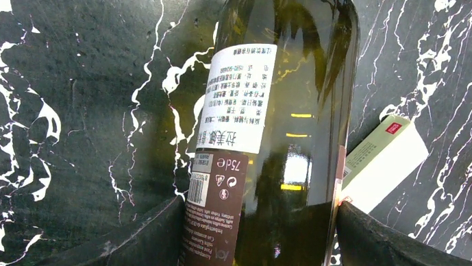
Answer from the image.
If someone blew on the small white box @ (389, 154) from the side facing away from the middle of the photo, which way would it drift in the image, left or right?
Left
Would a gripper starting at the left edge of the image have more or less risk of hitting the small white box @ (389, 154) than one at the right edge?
Less
